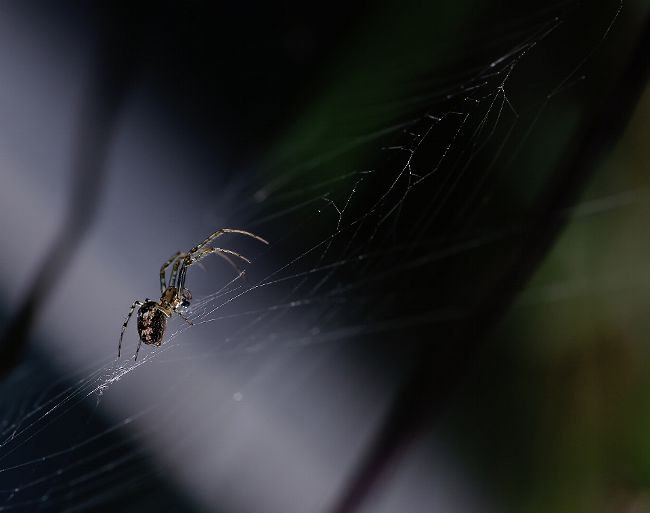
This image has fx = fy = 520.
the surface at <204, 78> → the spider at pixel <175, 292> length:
2 cm.
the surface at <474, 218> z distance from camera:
4 cm.
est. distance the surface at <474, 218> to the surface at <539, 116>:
1 cm.
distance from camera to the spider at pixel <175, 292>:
4 cm.
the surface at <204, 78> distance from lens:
5 cm.
